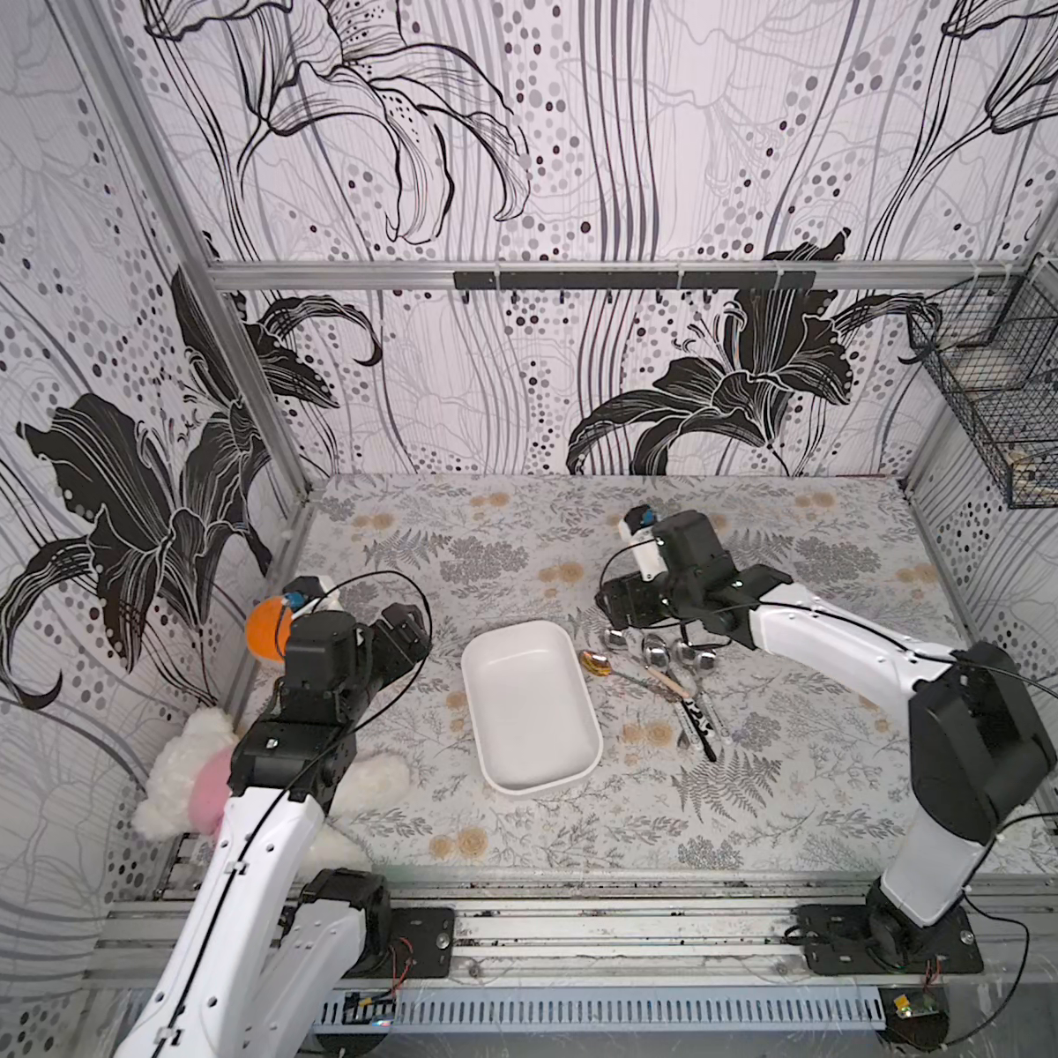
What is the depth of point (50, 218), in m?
0.676
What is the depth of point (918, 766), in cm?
50.0
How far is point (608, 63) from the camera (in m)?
0.762
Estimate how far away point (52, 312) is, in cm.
67.7
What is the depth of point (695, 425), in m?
1.182
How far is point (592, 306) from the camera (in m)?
1.007
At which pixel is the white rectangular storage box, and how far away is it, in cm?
(533, 708), 94.0 cm
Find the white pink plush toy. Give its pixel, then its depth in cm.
(194, 776), 77.8 cm
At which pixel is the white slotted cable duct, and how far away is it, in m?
(748, 1004), 0.716 m
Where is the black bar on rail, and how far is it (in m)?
(464, 280), 0.924 m
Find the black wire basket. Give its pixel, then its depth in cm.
(1043, 384), 91.1 cm
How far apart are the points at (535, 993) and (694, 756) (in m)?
0.343
